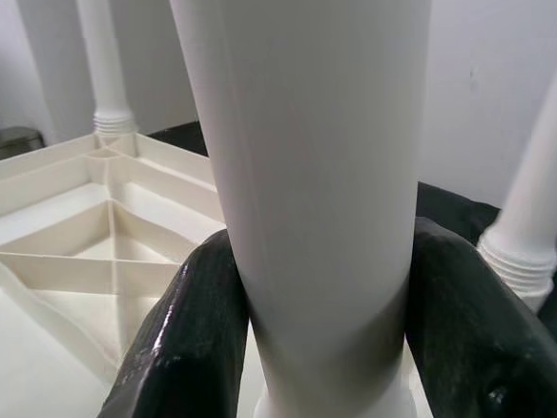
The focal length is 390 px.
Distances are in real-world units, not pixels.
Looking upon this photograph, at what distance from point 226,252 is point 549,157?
0.723 feet

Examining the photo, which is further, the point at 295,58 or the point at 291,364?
the point at 291,364

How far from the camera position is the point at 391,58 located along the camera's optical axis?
0.053m

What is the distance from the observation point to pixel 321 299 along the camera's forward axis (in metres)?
0.066

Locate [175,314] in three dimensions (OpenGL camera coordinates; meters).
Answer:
(-0.016, -0.017, -0.061)

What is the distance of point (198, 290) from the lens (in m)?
0.065

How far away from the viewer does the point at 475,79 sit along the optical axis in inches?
17.03

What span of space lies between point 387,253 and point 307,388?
35 mm

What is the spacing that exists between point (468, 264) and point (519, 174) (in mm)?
203

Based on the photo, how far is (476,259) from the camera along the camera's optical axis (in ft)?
0.215

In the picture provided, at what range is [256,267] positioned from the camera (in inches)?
2.67

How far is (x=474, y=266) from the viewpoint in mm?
64

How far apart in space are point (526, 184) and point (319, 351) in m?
0.213

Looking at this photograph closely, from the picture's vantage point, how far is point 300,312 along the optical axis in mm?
68

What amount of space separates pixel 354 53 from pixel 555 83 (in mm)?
216

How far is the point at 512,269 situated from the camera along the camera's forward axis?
0.239 meters

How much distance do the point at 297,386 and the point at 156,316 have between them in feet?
0.115

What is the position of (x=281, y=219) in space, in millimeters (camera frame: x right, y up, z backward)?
(1, -2, -60)

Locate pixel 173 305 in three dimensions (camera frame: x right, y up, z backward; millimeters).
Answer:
(-17, -16, -62)
